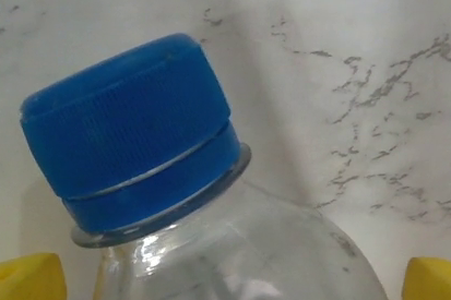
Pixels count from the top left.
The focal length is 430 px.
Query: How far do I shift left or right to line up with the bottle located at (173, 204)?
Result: My estimate is 1.0 centimetres left.
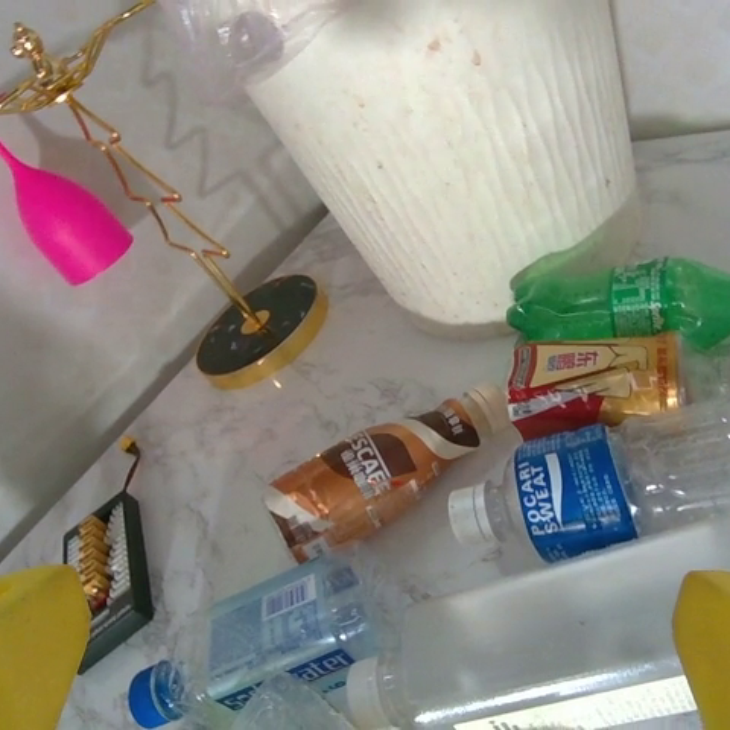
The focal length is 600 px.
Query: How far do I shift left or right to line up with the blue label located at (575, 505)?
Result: My estimate is 8.8 centimetres right.
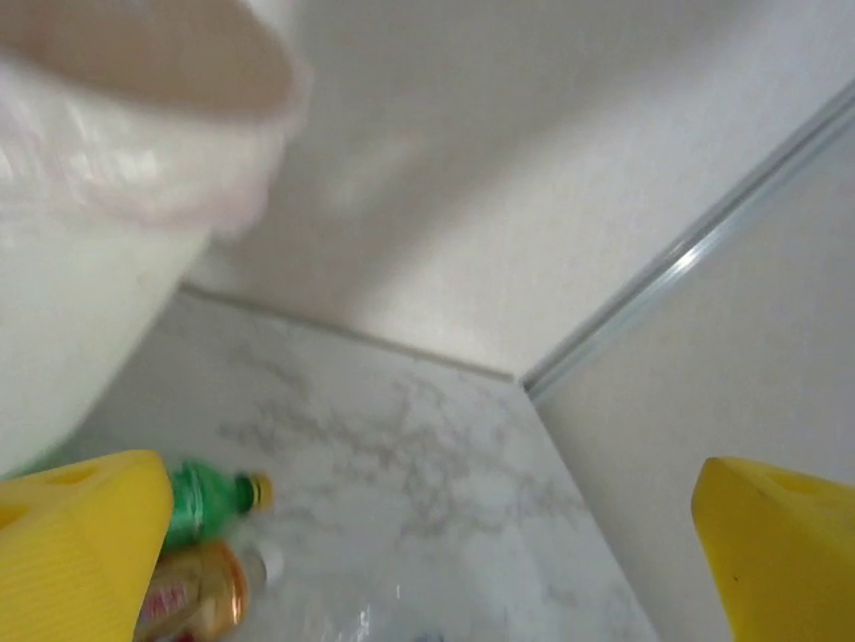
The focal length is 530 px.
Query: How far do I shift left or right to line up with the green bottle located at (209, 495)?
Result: My estimate is 14.9 centimetres left.
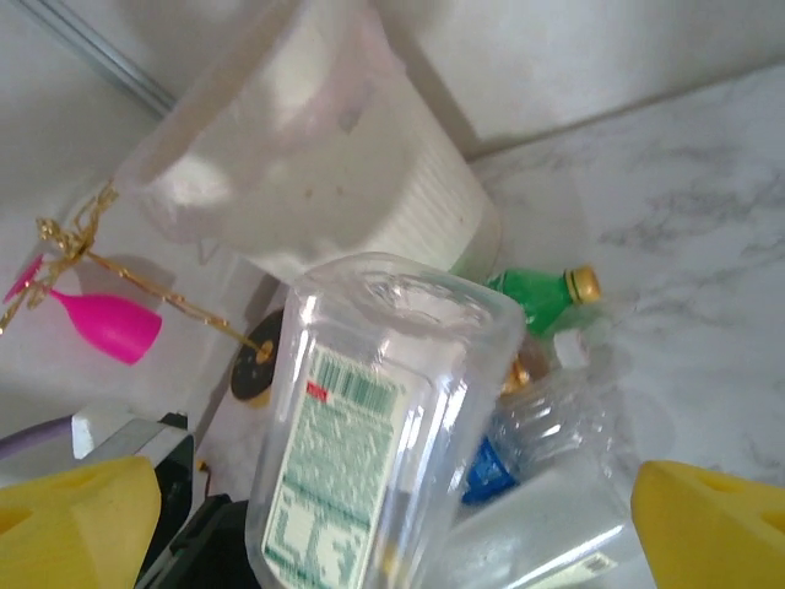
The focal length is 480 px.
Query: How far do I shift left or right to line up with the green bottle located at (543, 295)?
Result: My estimate is 12.1 centimetres right.
